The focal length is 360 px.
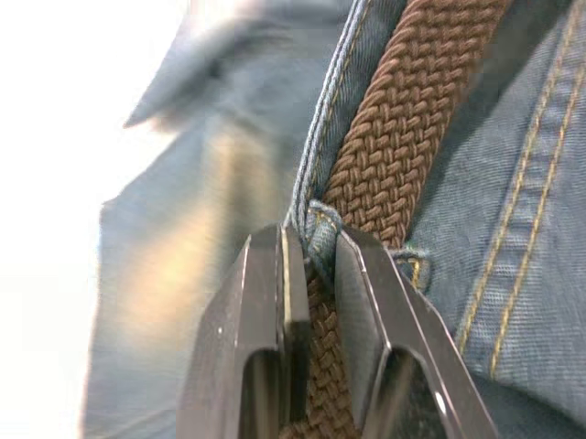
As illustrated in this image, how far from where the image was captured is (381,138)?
4.06 inches

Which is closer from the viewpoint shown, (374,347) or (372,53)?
(374,347)

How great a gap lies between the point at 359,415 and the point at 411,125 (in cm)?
7.9

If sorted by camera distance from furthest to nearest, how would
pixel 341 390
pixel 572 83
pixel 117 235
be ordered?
1. pixel 117 235
2. pixel 572 83
3. pixel 341 390

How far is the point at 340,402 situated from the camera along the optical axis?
0.085m

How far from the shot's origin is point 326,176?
101 millimetres

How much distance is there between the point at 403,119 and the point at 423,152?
0.012 m

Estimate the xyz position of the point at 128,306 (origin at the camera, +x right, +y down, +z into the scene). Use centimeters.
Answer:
(-9.0, 5.0, 20.2)

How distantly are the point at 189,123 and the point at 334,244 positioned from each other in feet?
0.595

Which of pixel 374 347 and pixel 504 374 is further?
pixel 504 374

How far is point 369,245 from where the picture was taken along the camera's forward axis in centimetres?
7.7

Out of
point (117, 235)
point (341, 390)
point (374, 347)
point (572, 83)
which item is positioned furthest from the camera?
point (117, 235)

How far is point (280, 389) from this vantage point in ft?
0.200

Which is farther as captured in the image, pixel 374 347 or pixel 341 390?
pixel 341 390

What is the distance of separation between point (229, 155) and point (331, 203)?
0.380 feet

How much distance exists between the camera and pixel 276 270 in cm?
7.0

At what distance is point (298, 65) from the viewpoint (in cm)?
20.3

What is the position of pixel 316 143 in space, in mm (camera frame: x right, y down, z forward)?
(8, -20, 98)

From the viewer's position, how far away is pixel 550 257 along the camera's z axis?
0.102 m

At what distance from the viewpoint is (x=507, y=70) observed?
12.6cm

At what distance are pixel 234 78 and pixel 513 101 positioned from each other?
0.160m

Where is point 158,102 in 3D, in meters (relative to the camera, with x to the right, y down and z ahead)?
(-0.098, -0.088, 0.272)

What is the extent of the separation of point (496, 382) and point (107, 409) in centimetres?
17.9
